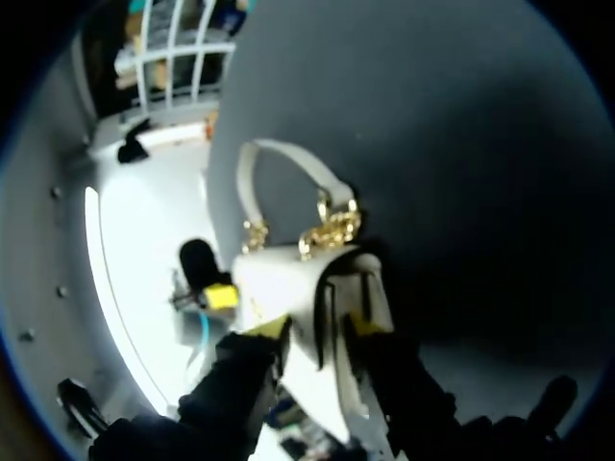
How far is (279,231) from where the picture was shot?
0.689 ft

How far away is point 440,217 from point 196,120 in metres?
3.566

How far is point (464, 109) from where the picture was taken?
0.159 ft

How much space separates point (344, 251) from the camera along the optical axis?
10.4cm

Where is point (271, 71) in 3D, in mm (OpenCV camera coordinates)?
(-42, -158, 142)

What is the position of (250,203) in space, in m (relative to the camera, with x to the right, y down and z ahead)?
(-0.081, -0.044, 0.241)

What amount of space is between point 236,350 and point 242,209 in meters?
0.274

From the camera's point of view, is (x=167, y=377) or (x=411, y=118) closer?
(x=411, y=118)

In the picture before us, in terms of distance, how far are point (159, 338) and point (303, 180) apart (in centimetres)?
277.1

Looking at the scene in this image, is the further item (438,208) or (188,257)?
(188,257)

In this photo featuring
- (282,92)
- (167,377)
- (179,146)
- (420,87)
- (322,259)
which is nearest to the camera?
(420,87)

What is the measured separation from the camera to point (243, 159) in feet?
0.687

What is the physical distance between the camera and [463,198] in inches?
2.42

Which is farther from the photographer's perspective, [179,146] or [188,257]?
[179,146]

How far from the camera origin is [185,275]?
27.8 cm

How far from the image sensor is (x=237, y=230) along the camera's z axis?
1.244ft

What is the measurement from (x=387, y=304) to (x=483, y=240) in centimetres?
6.0

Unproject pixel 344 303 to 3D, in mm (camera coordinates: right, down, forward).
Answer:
(14, 33, 100)

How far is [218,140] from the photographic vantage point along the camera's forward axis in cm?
38.1

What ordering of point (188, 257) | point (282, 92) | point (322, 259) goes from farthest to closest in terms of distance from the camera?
point (188, 257)
point (282, 92)
point (322, 259)

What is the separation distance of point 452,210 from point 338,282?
0.062m

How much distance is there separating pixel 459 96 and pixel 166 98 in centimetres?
359.9

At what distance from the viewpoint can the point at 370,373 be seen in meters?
0.063
